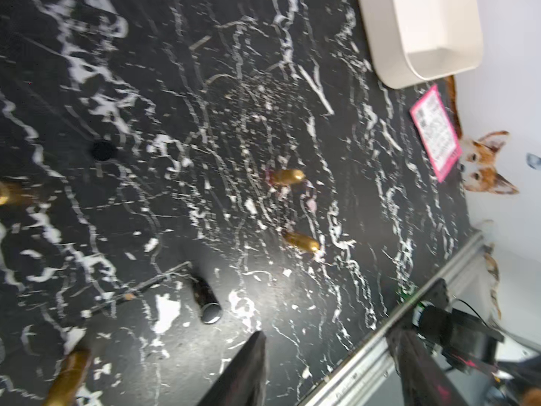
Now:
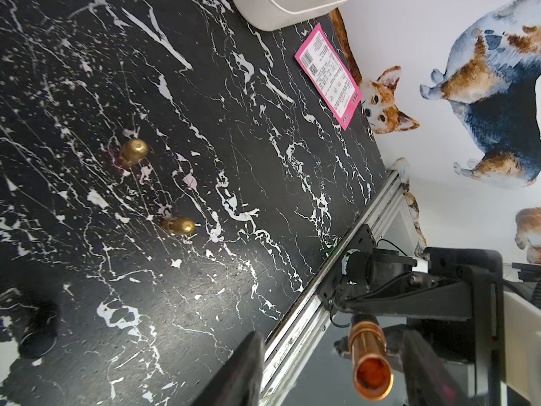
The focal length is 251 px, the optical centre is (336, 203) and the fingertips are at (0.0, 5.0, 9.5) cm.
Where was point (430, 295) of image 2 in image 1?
out of view
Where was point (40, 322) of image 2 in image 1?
[206, 294]
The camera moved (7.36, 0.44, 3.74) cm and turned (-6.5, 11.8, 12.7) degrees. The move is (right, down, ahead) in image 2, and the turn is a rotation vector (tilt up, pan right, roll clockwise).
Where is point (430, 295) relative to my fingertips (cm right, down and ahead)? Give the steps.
Same point in image 1: out of view, so can't triangulate
Depth by eye ≈ 15.8 cm
Right of the camera ≈ 6.0 cm
Down from the camera ≈ 5.4 cm
From the fingertips = (right, down, depth) − fingertips = (6.0, 5.4, 15.8) − (0.0, 5.0, 9.5) = (6.0, 0.4, 6.3) cm
Would the fingertips close on that exact spot? no
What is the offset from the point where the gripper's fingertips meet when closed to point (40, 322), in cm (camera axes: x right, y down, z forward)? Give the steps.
Same point in image 1: (206, 294)
Lens distortion: small
With the camera's turn undone = (206, 294) rotated by (6.5, -11.8, -12.7) degrees = (163, 307)
Shift in x = 163 − 40 = 123 px
Pixels from centre = 163 − 336 = -173 px
Depth = (focal length × move right − pixels from centre × move ahead) ÷ shift = (251 × 7.36 − (-173) × 3.74) ÷ 123 = (1847.36 − (-647.02)) ÷ 123 = 2494.38 ÷ 123 = 20.3 cm
Right of the camera ≈ -24.0 cm
Down from the camera ≈ 9.1 cm
From the fingertips = (right, down, depth) − fingertips = (-24.0, 9.1, 20.3) − (0.0, 5.0, 9.5) = (-24.0, 4.1, 10.8) cm
Would the fingertips close on that exact spot? no
